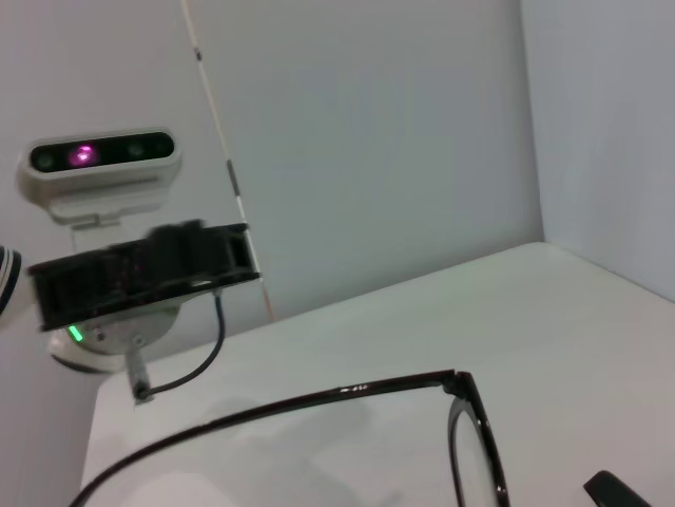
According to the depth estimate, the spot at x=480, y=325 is 71 cm from the camera.
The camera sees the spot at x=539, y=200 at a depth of 92 cm.
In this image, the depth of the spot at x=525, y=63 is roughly 86 cm.
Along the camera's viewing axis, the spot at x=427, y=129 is 86 cm out.
